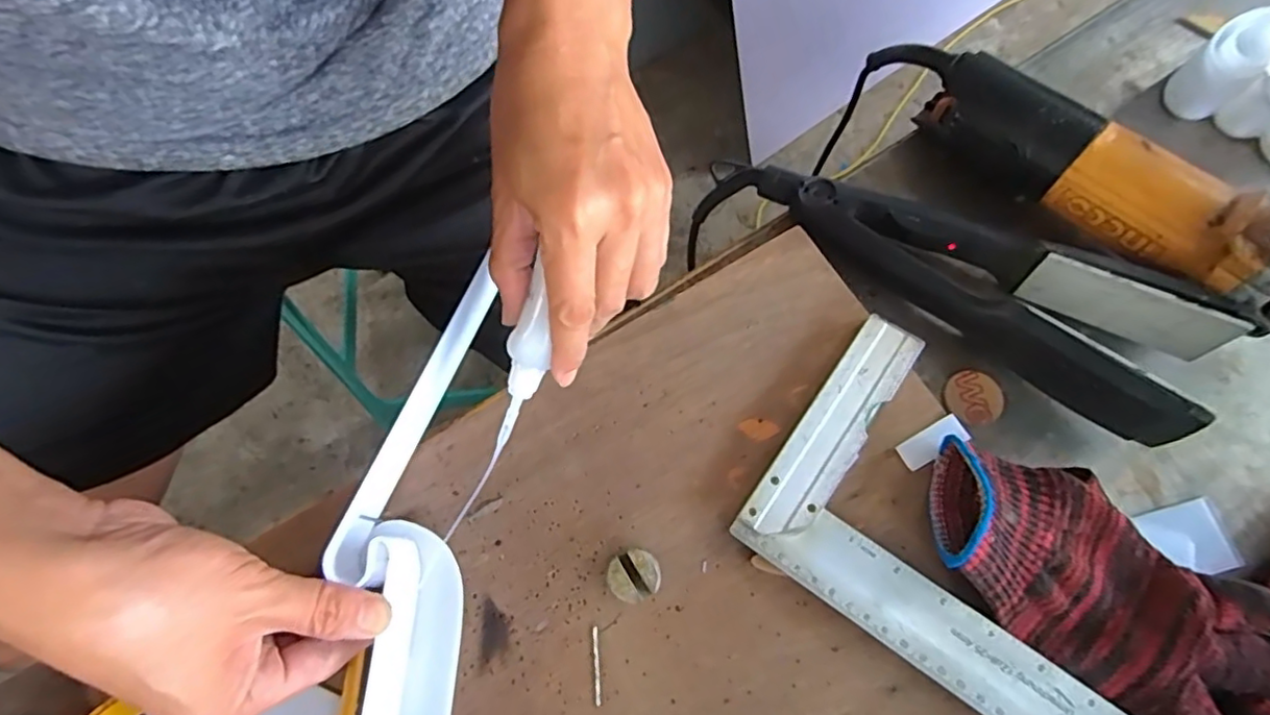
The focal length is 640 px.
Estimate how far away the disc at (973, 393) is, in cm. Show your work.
Edge pixels: (942, 396), (1004, 396)
Real span ≈ 3.7 cm
Span in the image = 1004 - 942 = 62 px
Distance from the camera = focal length * real span / span in the image = 640 * 3.7 / 62 = 38.2 cm
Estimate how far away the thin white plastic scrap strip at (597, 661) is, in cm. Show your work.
Edge pixels: (594, 625), (598, 706)
Real span ≈ 4.2 cm
Span in the image = sqrt((598 - 594)^2 + (706 - 625)^2) = 81 px
Distance from the camera = focal length * real span / span in the image = 640 * 4.2 / 81 = 33.2 cm
